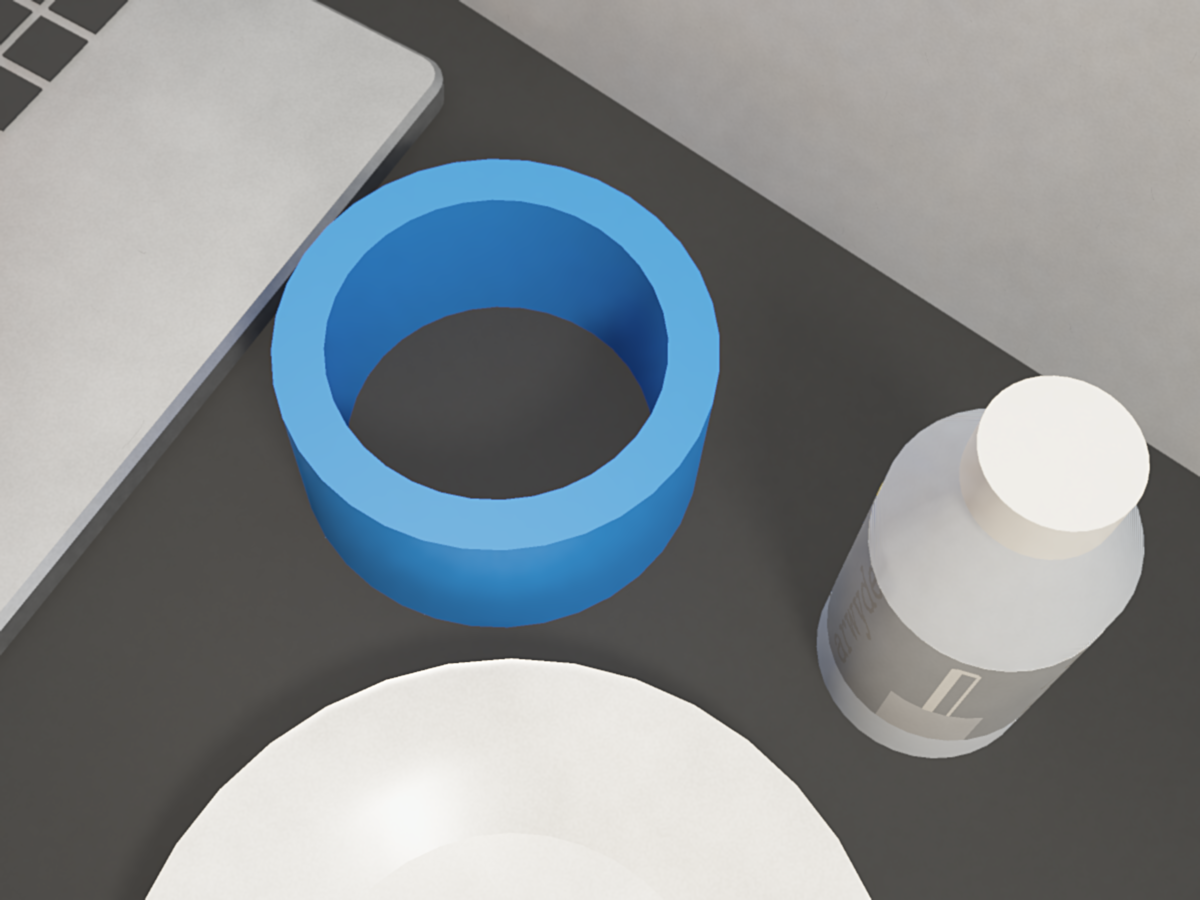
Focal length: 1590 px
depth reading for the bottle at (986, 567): 0.287 m
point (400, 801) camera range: 0.344 m
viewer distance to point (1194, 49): 0.300 m
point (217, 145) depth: 0.414 m
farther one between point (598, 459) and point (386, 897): point (598, 459)
